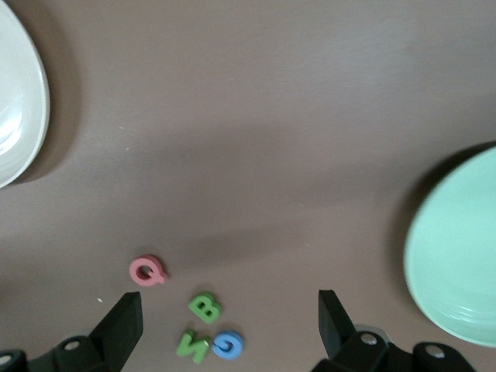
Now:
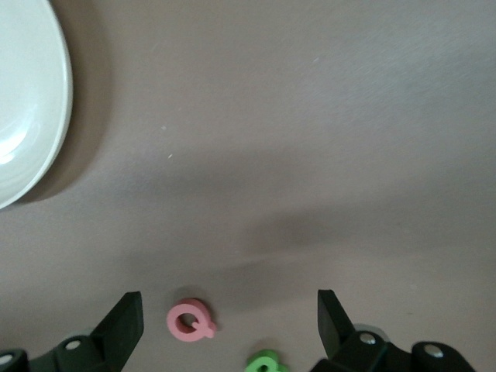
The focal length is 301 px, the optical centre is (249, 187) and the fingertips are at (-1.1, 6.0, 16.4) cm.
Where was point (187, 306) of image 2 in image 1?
[144, 260]
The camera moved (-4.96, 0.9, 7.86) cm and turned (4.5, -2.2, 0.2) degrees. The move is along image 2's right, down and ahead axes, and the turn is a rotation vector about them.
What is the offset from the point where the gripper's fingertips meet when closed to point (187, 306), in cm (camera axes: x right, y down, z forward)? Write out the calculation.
Same point in image 1: (144, 260)
Lens distortion: small
Without the rotation = (144, 260) rotated by (-4.5, 2.2, -0.2) degrees = (155, 285)
Parallax in x = 155 − 187 = -32 px
Pixels from centre = 155 − 249 = -94 px
Depth = (focal length × move right − pixels from centre × move ahead) ÷ parallax = (301 × (-4.96) − (-94) × 7.86) ÷ (-32) = (-1492.96 − (-738.84)) ÷ (-32) = -754.12 ÷ (-32) = 23.6 cm
Right of the camera = (x − centre x) × depth ÷ focal length = (187 − 249) × 23.6 ÷ 301 = -4.9 cm
Down from the camera = (y − centre y) × depth ÷ focal length = (306 − 187) × 23.6 ÷ 301 = 9.3 cm
Offset = (right, down, depth) − fingertips = (-4.9, 9.3, 23.6) − (-1.1, 6.0, 16.4) = (-3.8, 3.3, 7.2) cm
Between the fingers? no
